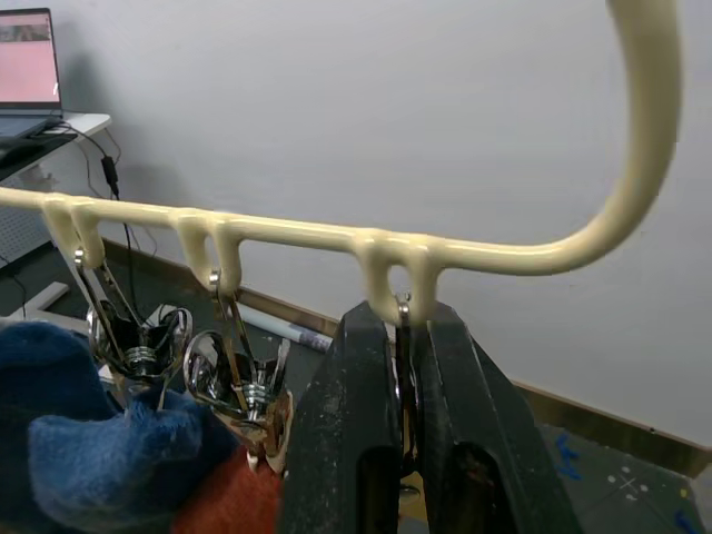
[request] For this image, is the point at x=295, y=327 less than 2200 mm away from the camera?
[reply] yes
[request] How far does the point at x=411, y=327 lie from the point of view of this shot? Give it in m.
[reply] roughly 0.083 m
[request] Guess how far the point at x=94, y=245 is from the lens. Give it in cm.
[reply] roughly 10.0 cm
